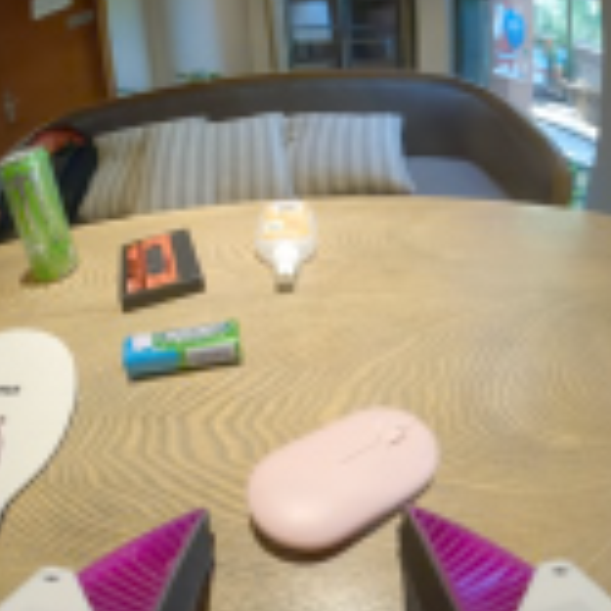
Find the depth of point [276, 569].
0.173 metres

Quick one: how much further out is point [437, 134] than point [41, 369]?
0.993 metres

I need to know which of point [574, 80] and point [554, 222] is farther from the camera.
point [574, 80]

